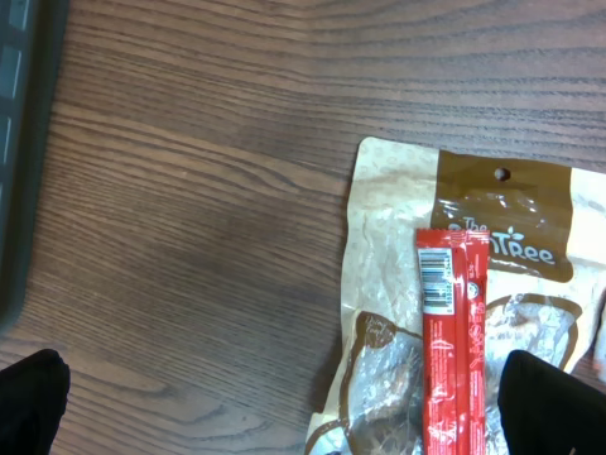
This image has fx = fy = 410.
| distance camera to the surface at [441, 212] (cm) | 22 |
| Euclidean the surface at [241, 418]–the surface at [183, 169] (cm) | 17 |
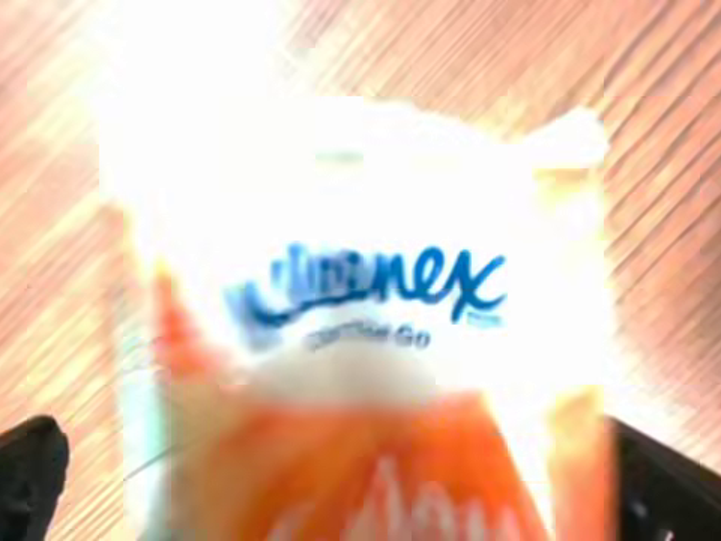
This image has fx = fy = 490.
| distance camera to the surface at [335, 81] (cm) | 16 |
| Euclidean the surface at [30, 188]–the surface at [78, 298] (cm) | 4 |
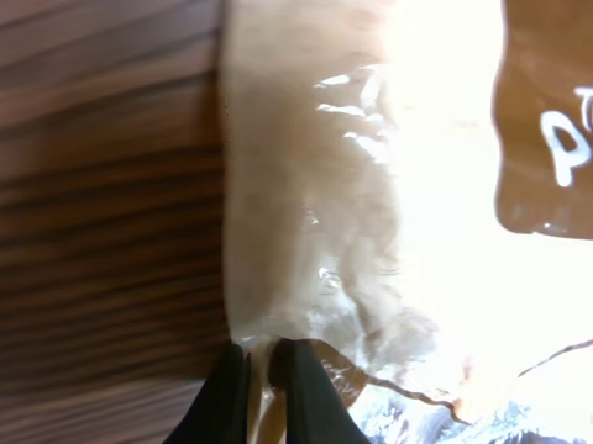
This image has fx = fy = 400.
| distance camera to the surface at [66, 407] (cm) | 9 |
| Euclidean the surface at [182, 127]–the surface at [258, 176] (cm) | 2 |
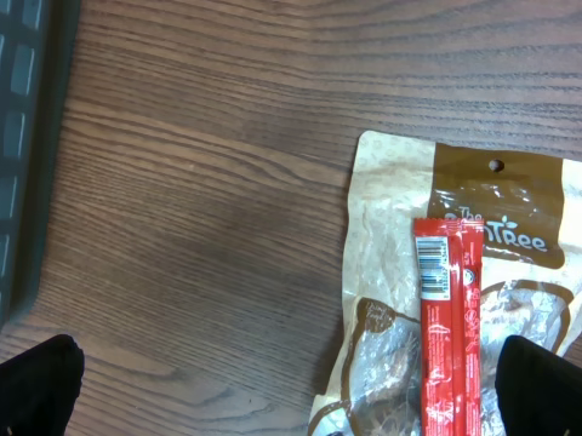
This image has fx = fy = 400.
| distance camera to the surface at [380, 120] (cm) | 24 |
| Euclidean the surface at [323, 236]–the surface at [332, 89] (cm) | 9 |
